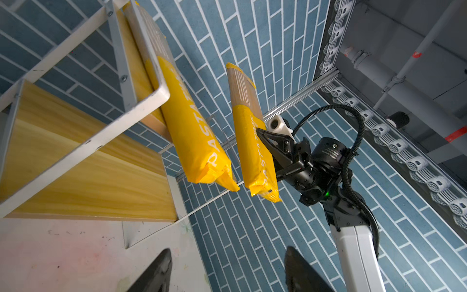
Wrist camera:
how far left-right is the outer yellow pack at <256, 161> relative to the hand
0.044m to the right.
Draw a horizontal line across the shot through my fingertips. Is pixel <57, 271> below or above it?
Below.
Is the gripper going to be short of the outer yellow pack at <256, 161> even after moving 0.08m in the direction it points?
Yep.
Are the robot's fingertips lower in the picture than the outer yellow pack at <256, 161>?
Yep.
